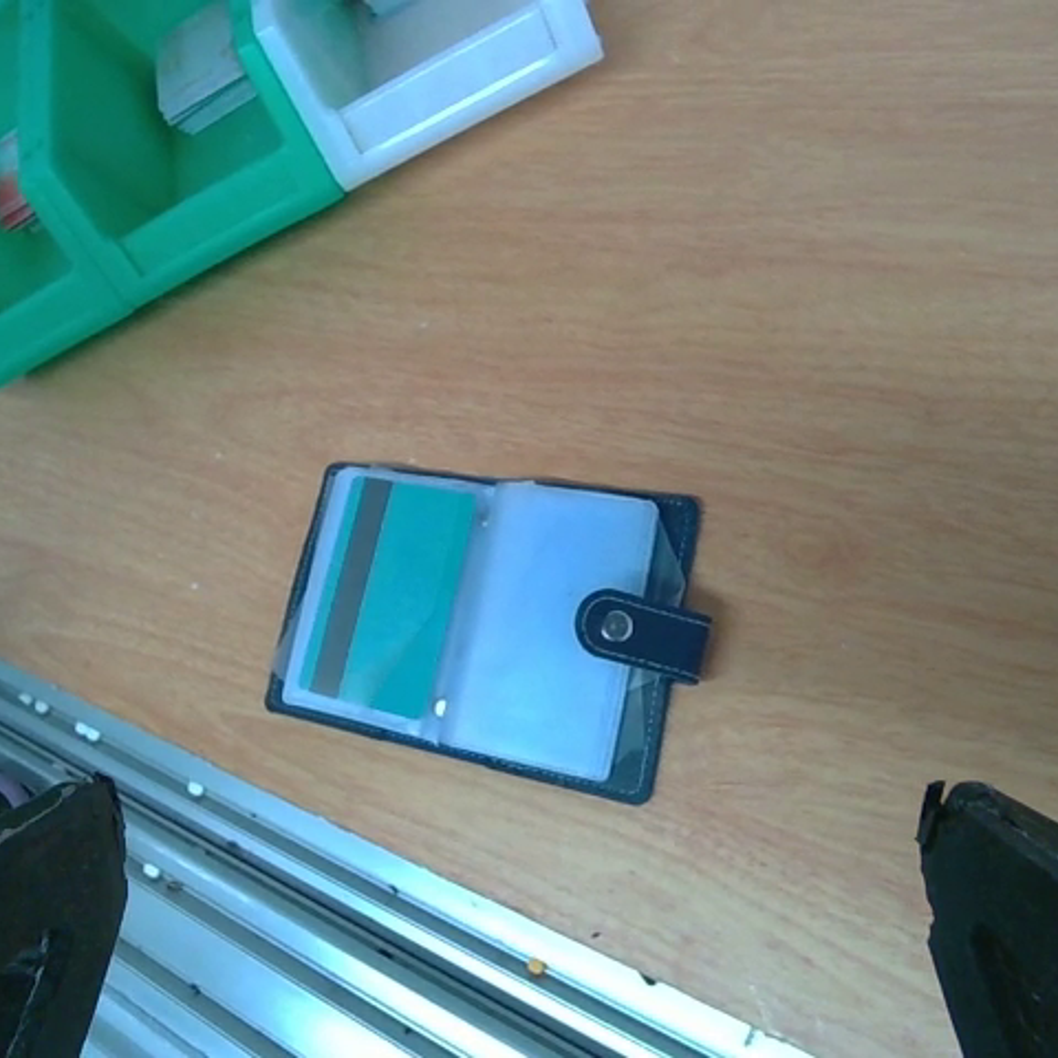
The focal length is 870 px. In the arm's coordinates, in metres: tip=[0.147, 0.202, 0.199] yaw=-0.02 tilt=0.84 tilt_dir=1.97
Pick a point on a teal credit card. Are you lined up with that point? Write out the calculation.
Teal credit card: at (404, 534)
Going straight down, the gripper lands at: (782, 806)
Offset right in the picture ≈ -0.129 m
Offset up in the picture ≈ 0.096 m
Picture right, in the arm's axes = (cos(yaw), sin(yaw)) = (cos(-0.02), sin(-0.02)) = (1.000, -0.020)
Picture up, in the arm's axes = (-sin(yaw), cos(yaw)) = (0.020, 1.000)
Move = offset right × picture right + offset up × picture up = -0.129 × (1.000, -0.020) + 0.096 × (0.020, 1.000) = (-0.127, 0.099) m
New position = tip + move = (0.147, 0.202) + (-0.127, 0.099) = (0.020, 0.301) m
Distance to move = √((-0.127)² + 0.099²) = 0.161 m
Lined up (within 0.02 m)? 0.161 ≥ 0.02, so no
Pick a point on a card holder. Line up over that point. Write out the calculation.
Card holder: at (492, 622)
Going straight down, the gripper lands at: (782, 806)
Offset right in the picture ≈ -0.093 m
Offset up in the picture ≈ 0.061 m
Picture right, in the arm's axes = (cos(yaw), sin(yaw)) = (cos(-0.02), sin(-0.02)) = (1.000, -0.020)
Picture up, in the arm's axes = (-sin(yaw), cos(yaw)) = (0.020, 1.000)
Move = offset right × picture right + offset up × picture up = -0.093 × (1.000, -0.020) + 0.061 × (0.020, 1.000) = (-0.092, 0.063) m
New position = tip + move = (0.147, 0.202) + (-0.092, 0.063) = (0.055, 0.265) m
Distance to move = √((-0.092)² + 0.063²) = 0.112 m
Lined up already (within 0.02 m)? 0.112 ≥ 0.02, so no
